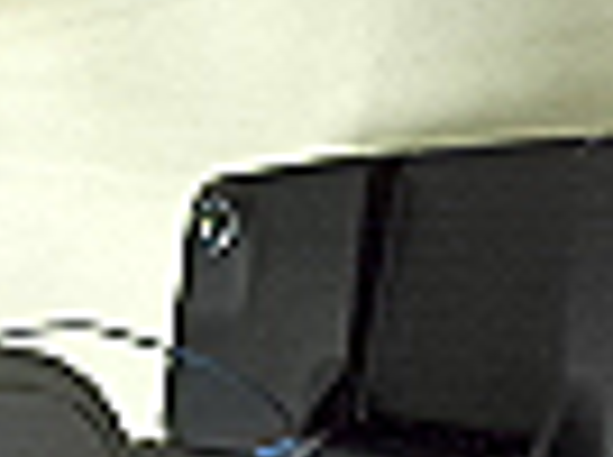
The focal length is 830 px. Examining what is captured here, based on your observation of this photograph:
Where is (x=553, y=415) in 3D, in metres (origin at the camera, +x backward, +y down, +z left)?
(-0.557, 0.129, -0.170)

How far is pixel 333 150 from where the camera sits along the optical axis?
1100 mm

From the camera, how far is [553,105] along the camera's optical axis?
901 mm

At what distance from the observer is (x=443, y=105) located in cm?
99.1

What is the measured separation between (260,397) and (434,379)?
0.172 metres

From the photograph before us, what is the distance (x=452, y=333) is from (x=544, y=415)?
0.357ft

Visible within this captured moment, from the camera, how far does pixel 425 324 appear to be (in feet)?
2.305

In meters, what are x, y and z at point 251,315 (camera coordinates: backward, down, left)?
(-0.792, 0.083, 0.052)

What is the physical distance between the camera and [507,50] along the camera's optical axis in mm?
940

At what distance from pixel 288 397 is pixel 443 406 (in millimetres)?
146

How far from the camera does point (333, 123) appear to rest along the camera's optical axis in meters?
1.103

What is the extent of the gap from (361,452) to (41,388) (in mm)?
376

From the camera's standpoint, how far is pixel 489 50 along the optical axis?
95.6 cm

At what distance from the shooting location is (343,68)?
1099mm

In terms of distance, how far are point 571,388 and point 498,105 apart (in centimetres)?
45.9

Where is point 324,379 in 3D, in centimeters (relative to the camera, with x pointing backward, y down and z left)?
(-71.4, 13.1, -1.7)

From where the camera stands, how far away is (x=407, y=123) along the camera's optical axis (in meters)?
1.023
